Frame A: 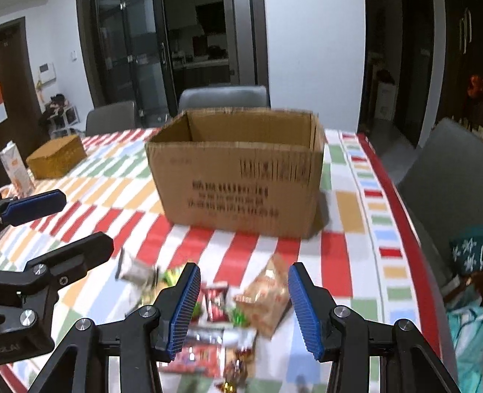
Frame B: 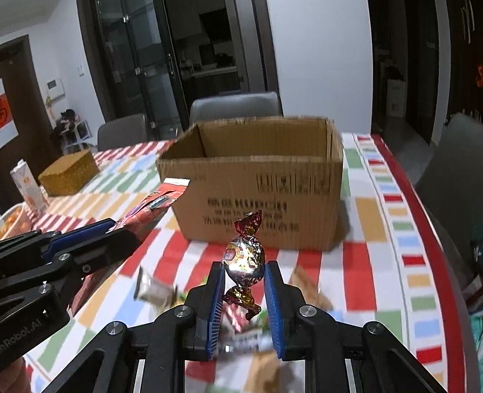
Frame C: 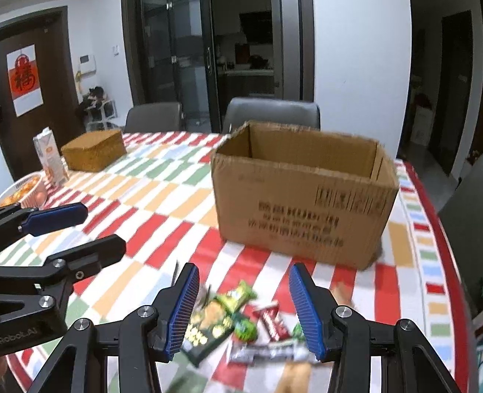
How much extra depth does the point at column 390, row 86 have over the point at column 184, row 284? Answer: approximately 91.7 cm
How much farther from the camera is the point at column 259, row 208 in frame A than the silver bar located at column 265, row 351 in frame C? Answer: 9.7 cm
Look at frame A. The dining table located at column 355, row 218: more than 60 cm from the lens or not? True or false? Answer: false
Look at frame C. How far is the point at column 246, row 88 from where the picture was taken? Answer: approximately 328.0 cm
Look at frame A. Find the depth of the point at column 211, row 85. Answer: approximately 323.1 cm
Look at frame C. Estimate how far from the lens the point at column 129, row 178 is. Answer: approximately 57.1 cm
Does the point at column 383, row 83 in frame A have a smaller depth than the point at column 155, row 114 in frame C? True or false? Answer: false
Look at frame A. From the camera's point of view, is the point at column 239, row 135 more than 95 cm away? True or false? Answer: false
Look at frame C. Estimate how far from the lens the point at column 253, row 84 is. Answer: approximately 320.3 cm
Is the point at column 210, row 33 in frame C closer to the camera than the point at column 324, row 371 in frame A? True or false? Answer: false
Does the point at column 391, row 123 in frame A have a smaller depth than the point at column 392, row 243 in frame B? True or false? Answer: false
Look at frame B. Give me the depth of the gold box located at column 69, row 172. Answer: approximately 58.0 cm
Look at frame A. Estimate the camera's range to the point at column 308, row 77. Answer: approximately 119.8 cm
